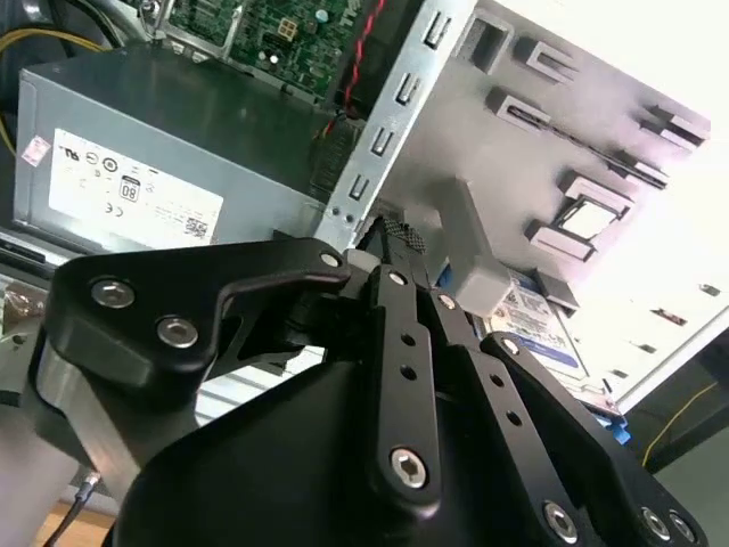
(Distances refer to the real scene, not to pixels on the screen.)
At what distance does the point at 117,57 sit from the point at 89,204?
8.4 centimetres

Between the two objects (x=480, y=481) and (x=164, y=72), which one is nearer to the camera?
(x=480, y=481)

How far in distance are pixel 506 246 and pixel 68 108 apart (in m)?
0.321

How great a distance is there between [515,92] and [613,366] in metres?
0.310

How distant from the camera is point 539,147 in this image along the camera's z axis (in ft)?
1.122

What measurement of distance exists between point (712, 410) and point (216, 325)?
2.087m

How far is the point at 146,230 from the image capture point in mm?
223

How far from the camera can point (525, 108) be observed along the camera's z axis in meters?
0.309

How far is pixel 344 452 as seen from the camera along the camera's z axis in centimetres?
7.3

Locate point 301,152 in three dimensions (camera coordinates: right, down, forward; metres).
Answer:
(-0.034, -0.064, 0.246)

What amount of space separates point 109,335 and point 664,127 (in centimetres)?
36.3

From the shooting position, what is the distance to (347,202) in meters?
0.195

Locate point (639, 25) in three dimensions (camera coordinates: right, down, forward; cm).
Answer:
(18.8, -16.6, 30.2)

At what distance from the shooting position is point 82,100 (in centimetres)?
19.0

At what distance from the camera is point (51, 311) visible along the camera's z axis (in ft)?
0.231

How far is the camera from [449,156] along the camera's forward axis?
0.351 metres

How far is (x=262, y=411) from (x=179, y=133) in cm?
16.6

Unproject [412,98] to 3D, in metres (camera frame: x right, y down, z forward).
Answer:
(0.019, -0.065, 0.170)

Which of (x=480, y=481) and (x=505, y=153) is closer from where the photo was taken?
(x=480, y=481)

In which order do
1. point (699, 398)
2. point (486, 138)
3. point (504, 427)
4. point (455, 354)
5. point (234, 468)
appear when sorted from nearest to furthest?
point (234, 468), point (504, 427), point (455, 354), point (486, 138), point (699, 398)

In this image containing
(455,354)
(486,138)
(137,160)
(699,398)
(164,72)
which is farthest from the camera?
(699,398)

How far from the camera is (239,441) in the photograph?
66 millimetres

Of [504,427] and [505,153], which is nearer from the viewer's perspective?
[504,427]
